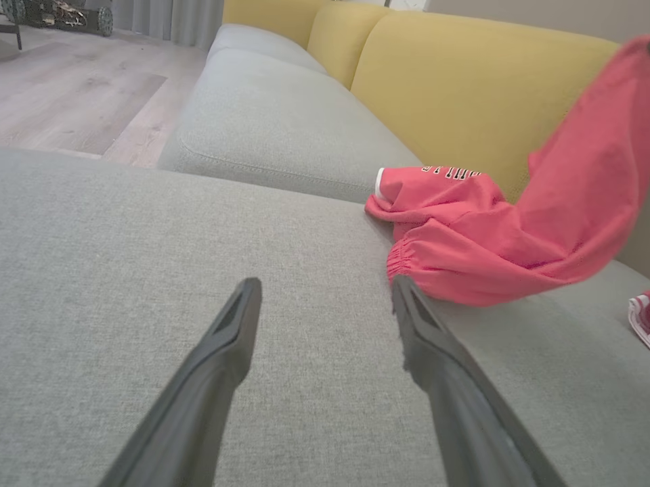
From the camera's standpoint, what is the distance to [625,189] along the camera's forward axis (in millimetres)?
209

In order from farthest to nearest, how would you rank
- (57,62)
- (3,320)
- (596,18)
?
1. (57,62)
2. (596,18)
3. (3,320)

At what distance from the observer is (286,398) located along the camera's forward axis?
0.587ft

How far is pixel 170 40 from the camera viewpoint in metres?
3.061

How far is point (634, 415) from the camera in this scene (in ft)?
0.796

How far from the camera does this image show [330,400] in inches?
7.28

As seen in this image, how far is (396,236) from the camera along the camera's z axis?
345 millimetres

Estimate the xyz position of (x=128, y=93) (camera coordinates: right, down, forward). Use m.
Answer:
(-0.962, -0.741, 1.629)

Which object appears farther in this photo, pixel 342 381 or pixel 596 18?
pixel 596 18

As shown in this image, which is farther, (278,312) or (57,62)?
(57,62)

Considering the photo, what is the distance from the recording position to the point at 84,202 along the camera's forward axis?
275 millimetres

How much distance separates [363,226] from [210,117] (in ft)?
1.302

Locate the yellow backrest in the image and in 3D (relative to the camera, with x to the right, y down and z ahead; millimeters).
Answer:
(466, 88), at (322, -352, 758)

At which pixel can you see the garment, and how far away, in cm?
(500, 237), 24.4 cm

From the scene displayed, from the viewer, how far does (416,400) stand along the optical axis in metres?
0.200

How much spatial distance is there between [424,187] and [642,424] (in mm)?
261

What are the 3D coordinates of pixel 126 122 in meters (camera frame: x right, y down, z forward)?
(-0.799, -0.491, 1.338)

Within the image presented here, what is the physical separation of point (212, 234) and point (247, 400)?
152 mm

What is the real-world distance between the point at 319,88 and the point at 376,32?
0.481m
